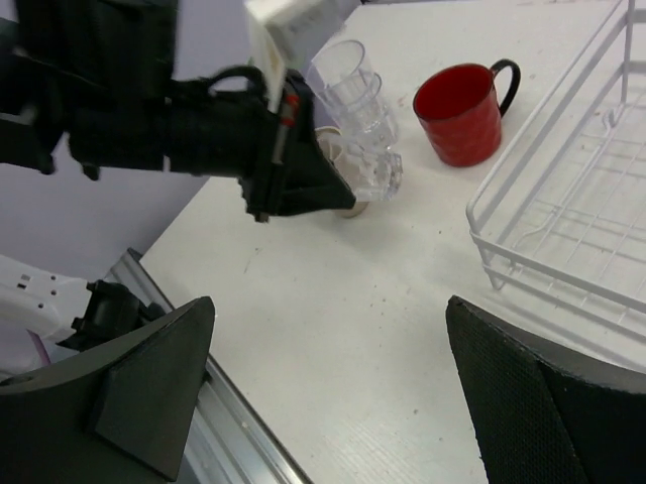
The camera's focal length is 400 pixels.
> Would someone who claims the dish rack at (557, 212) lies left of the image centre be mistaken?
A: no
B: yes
B
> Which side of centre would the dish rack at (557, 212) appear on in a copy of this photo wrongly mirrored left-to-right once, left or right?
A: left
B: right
A
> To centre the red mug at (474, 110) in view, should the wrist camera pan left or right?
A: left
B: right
B
